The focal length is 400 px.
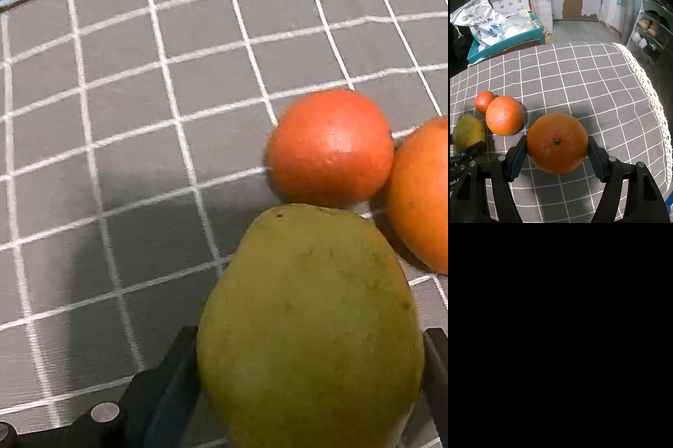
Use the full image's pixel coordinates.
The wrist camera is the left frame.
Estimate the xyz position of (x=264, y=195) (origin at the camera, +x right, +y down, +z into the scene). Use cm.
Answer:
(1.6, -1.1, 16.4)

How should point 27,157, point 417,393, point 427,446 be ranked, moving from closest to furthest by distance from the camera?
point 417,393
point 427,446
point 27,157

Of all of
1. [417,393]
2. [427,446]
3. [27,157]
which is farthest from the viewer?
[27,157]

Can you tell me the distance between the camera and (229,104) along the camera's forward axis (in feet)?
0.575

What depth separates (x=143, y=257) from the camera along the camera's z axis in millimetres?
157

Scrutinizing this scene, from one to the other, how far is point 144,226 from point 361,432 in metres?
0.113

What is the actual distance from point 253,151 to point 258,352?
0.104 meters

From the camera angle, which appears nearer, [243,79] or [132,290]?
[132,290]

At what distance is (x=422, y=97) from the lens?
0.173 metres

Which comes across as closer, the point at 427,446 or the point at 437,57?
the point at 427,446

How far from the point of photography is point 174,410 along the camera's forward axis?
0.282 feet

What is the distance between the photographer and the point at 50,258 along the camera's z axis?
0.512 ft

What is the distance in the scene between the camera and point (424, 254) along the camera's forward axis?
12.6 cm

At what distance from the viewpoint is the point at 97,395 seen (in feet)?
0.456

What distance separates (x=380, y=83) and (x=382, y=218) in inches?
2.76

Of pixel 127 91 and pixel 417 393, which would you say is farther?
pixel 127 91

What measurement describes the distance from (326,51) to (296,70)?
20 millimetres

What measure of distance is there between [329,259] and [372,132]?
0.197 ft

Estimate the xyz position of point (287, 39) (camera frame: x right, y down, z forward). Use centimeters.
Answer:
(2.8, -9.0, 18.0)

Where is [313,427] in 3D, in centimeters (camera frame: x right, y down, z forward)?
(1.8, 4.4, 7.8)

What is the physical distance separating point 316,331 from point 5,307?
13.1cm

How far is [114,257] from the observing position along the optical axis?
157 mm

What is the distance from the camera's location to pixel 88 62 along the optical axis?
18.0cm
